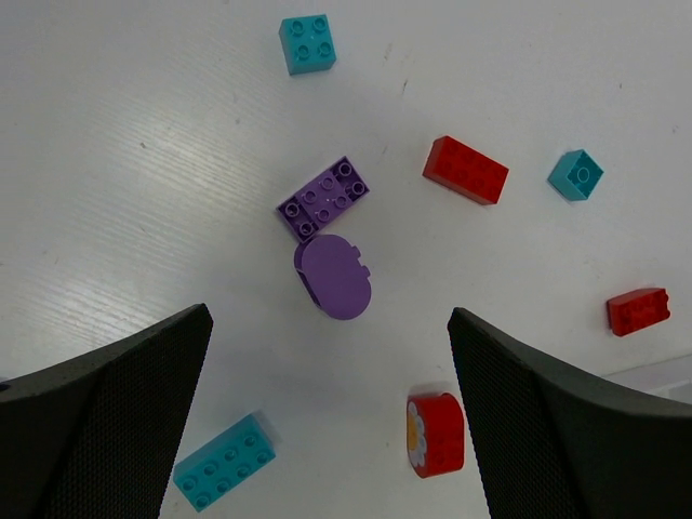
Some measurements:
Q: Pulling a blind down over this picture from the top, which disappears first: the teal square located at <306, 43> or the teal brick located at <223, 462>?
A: the teal square
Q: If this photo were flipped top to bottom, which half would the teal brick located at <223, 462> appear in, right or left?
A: left
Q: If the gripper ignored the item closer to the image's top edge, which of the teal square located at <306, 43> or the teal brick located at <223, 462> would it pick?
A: the teal brick
